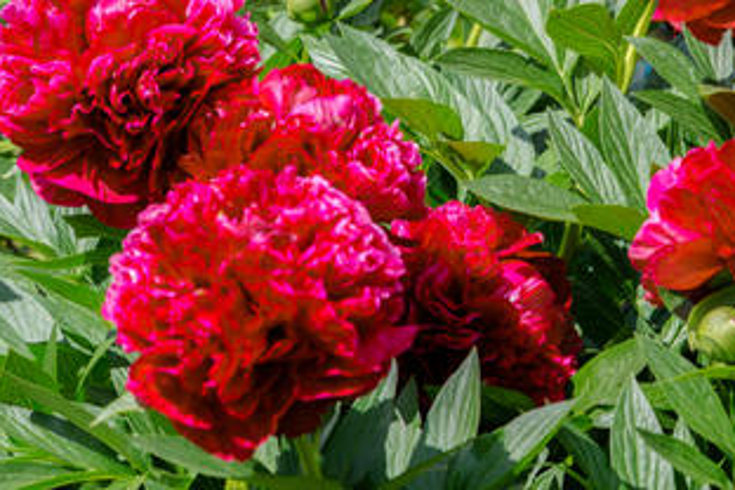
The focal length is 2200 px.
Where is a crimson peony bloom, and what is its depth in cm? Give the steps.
Location: (255, 307)
Edges: (121, 345), (401, 265)
Span in the image = √((401 − 121)² + (345 − 265)²) = 291 px
Actual span ≈ 12.6 cm
Depth = focal length × actual span / span in the image = 2200 × 12.6 / 291 = 95.3 cm
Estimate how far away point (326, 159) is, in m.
1.052
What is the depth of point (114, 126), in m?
1.097
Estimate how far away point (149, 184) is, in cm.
111.2
